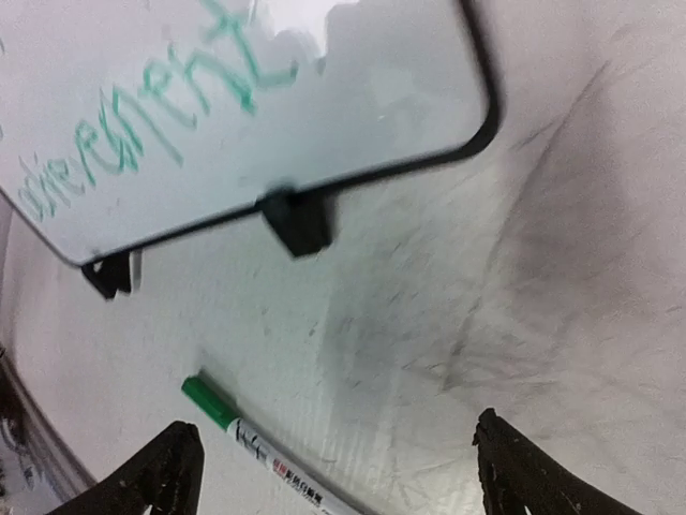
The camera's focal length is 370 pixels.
Q: Between point (342, 70) and point (71, 396), which is nearer the lens?
A: Point (342, 70).
Q: distance from point (475, 209) to point (234, 192) in centimeters?
A: 10.0 cm.
Q: In this image, which is closer: point (325, 385) or point (210, 390)?
A: Point (325, 385).
Q: For this image, determine the depth of point (475, 209). (Unit: centimeters)
A: 13.1 cm.
Q: How far away from the viewer does point (362, 215) sit in centimeters?
A: 15.4 cm.
